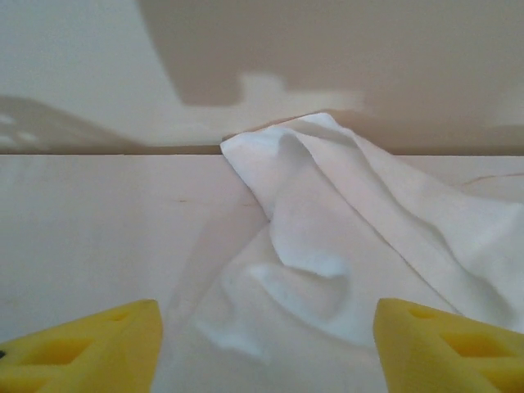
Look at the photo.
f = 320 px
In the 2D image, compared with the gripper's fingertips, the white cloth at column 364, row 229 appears higher.
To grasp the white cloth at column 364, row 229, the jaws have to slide right.
